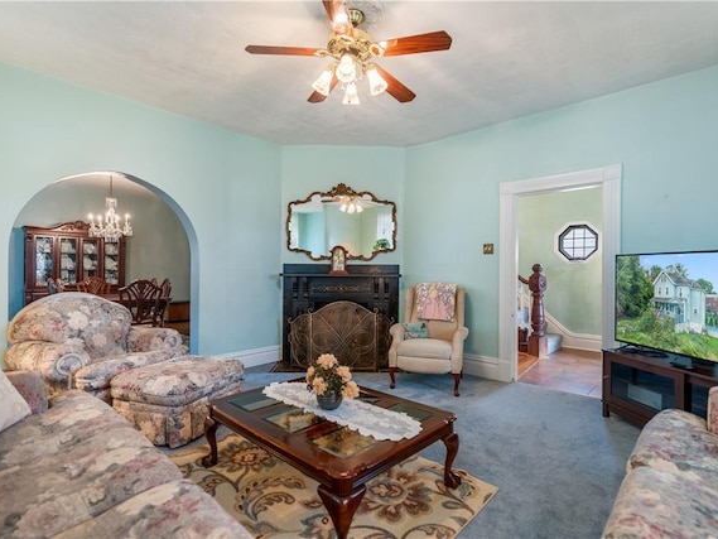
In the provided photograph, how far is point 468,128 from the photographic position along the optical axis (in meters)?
4.24

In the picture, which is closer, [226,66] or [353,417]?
[353,417]

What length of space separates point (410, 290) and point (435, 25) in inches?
109

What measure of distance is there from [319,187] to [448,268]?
6.31 feet

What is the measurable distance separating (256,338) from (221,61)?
3044mm

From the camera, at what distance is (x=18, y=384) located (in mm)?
1941

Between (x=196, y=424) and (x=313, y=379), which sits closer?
(x=313, y=379)

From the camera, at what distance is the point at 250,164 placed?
4.60 meters

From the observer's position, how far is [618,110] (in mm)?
3373

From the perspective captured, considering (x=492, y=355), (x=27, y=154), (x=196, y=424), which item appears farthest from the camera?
(x=492, y=355)

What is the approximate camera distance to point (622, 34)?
252cm

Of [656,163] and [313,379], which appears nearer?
[313,379]

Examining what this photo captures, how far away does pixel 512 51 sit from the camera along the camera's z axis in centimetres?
271

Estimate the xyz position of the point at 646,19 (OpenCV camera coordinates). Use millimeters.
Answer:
(1781, -1547, 2365)

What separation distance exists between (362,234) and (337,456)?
3.53 m

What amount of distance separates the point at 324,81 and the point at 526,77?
70.9 inches

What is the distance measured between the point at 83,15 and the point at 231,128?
1935 millimetres

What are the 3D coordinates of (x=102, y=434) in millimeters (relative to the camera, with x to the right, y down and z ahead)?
(-1140, 735, 1687)

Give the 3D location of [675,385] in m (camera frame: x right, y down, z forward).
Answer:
(2.09, 0.77, 2.52)

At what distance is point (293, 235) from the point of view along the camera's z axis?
193 inches

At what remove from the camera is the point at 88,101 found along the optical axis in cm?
337

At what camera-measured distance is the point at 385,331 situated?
4.54 meters

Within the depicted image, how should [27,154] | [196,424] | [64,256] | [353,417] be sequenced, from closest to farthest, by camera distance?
1. [353,417]
2. [196,424]
3. [27,154]
4. [64,256]
